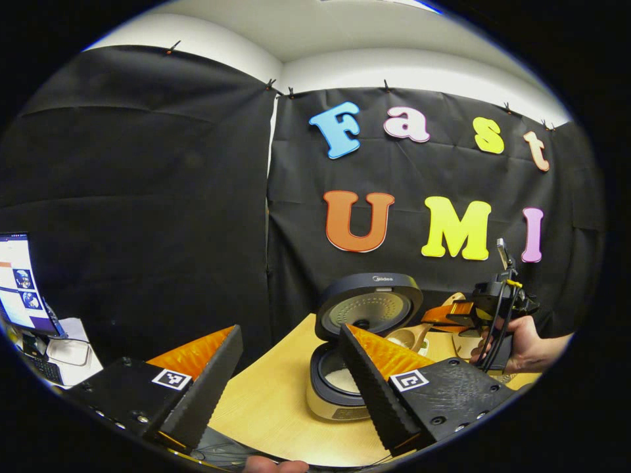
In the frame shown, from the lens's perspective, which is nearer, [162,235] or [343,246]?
[162,235]

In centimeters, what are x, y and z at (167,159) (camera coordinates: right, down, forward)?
(-48.4, -29.4, 52.2)

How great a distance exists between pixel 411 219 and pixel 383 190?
18.6cm

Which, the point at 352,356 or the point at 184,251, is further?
the point at 184,251

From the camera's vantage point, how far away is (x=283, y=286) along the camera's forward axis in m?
0.99

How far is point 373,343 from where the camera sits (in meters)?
0.11

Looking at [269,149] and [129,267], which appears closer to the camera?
[129,267]

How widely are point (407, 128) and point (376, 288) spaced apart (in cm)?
88.6

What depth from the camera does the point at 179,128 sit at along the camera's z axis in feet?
1.73

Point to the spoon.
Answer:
[405, 336]

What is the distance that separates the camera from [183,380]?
5.4 cm

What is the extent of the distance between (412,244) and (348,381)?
0.65m

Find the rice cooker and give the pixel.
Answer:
(340, 388)

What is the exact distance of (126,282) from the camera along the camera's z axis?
17.18 inches

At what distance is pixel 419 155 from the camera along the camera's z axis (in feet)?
2.61

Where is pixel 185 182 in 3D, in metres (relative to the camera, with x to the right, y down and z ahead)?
(-0.443, -0.213, 0.597)

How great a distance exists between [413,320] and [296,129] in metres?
1.17

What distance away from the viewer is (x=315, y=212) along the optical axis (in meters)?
0.94

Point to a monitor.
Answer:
[11, 276]

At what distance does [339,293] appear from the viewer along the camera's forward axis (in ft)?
1.07
